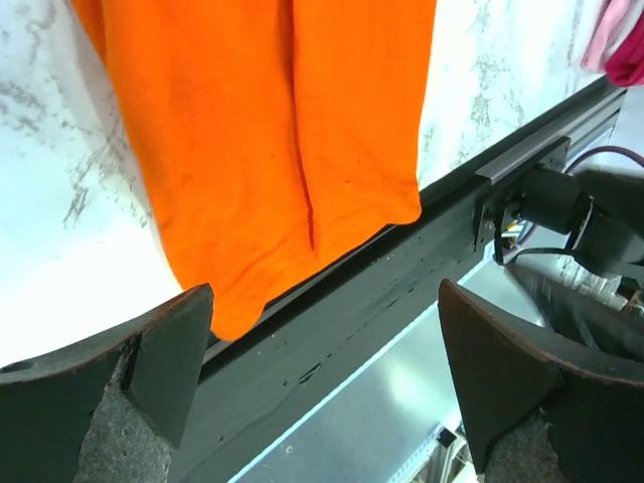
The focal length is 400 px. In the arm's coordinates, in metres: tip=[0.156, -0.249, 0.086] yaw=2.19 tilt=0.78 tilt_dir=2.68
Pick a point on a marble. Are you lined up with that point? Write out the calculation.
Marble: pixel (60, 242)
Where the gripper would land if lowered straight down: (222, 221)
Error right in the picture: about -0.069 m
Error up in the picture: about 0.012 m, after correcting for the viewing angle (in raw pixels, the point is below the landing spot)
Picture right, in the arm's axes = (cos(yaw), sin(yaw)) = (cos(2.19), sin(2.19)) = (-0.580, 0.814)
Picture up, in the arm's axes = (-sin(yaw), cos(yaw)) = (-0.814, -0.580)
Move = error right * picture right + error up * picture up = -0.069 * (-0.580, 0.814) + 0.012 * (-0.814, -0.580) = (0.030, -0.063) m
Goal = tip + move = (0.156, -0.249) + (0.030, -0.063) = (0.186, -0.312) m
Distance to move = sqrt(0.030^2 + (-0.063)^2) = 0.070 m
Lined up (within 0.02 m)? 0.070 >= 0.02, so no
